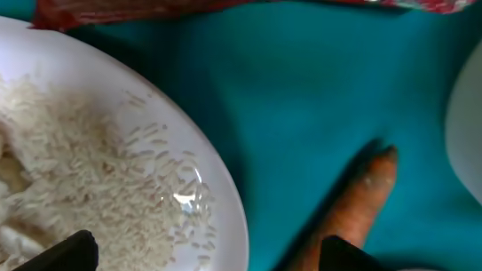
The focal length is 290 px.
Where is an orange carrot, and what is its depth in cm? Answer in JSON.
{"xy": [347, 222], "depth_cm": 11.9}
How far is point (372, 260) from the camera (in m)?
0.074
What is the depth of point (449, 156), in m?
0.127
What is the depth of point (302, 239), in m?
0.144
